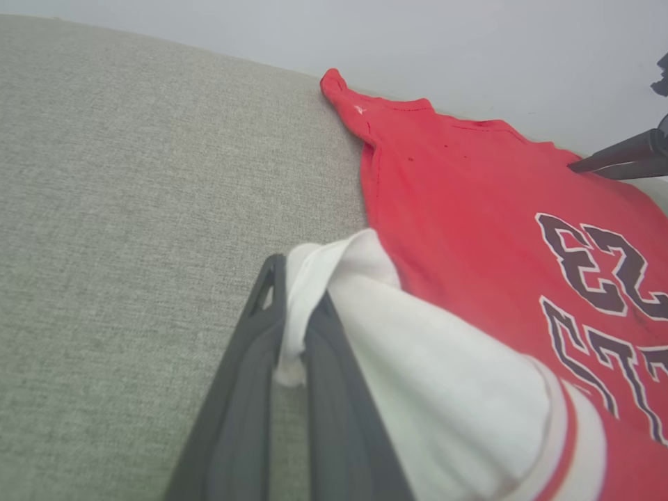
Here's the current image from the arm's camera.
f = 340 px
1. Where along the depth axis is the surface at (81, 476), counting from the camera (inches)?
3.8 in.
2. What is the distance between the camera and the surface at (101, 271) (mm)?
134 mm.
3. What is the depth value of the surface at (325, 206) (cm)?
19.9 cm.
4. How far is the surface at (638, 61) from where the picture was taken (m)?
0.529 m.
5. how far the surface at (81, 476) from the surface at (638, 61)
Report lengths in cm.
78.5 cm.
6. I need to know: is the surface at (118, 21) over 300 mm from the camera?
Yes.
